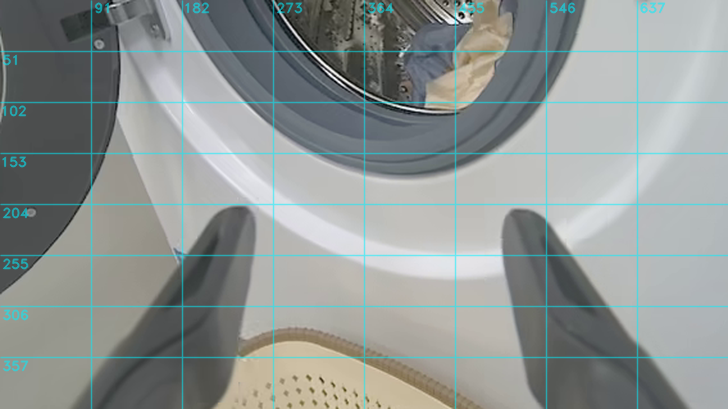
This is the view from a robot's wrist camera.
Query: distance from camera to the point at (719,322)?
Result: 0.350 metres
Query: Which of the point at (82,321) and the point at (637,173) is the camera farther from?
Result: The point at (82,321)
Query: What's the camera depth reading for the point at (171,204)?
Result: 0.663 metres
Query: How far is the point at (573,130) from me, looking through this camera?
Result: 0.360 metres
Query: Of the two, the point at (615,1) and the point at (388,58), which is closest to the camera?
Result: The point at (615,1)
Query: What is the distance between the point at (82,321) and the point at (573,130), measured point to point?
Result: 0.748 metres
